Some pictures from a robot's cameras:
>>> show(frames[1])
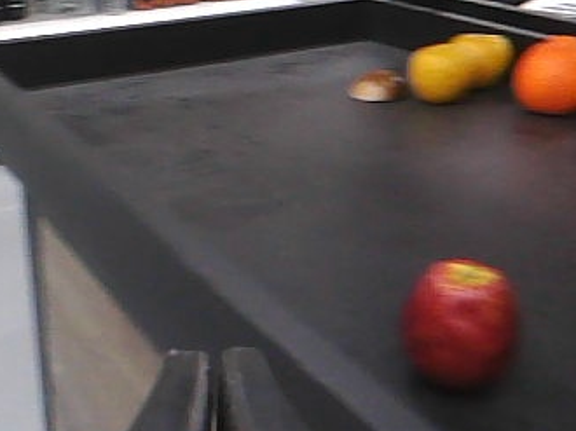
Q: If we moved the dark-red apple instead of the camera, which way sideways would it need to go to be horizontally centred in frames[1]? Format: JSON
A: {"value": "left"}
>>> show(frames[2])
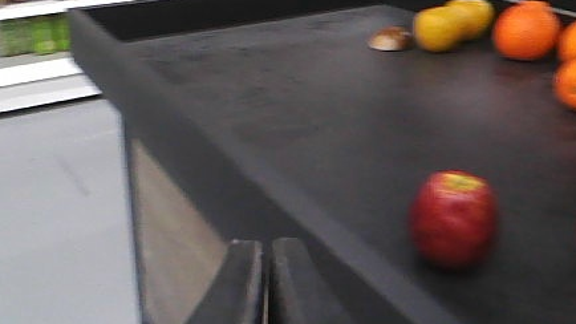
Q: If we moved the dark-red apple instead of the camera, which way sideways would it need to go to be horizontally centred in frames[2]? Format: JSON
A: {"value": "left"}
